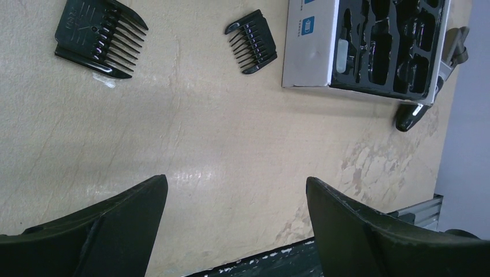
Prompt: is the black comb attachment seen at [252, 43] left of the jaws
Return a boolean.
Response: False

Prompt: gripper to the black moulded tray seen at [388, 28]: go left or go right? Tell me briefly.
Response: For the black moulded tray seen at [388, 28], it's right.

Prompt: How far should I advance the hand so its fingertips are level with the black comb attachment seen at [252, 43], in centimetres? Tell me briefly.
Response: Close to 14.3 cm.

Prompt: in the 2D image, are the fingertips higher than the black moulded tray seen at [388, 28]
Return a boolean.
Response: False.

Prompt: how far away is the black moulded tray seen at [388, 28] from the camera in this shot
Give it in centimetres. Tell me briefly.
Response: About 29.2 cm from the camera.

